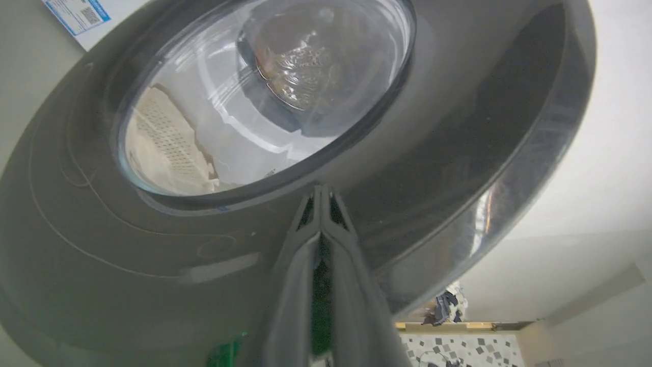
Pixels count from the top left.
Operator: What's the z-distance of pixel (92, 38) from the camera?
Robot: About 503 mm
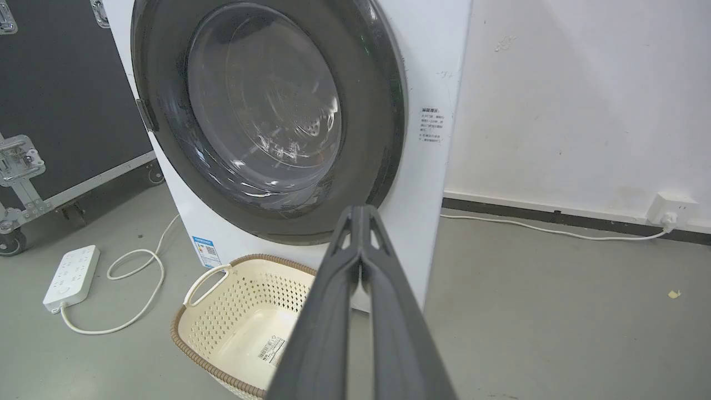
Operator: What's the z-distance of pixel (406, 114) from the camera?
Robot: About 346 mm
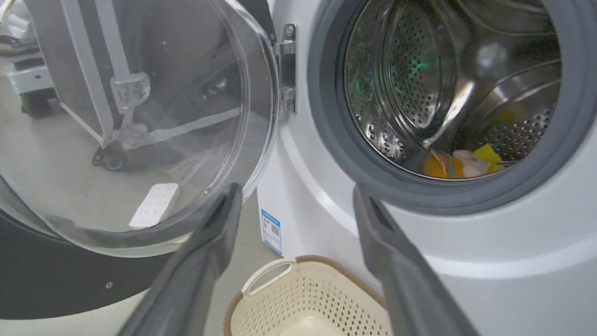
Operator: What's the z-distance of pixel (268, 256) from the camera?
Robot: About 734 mm
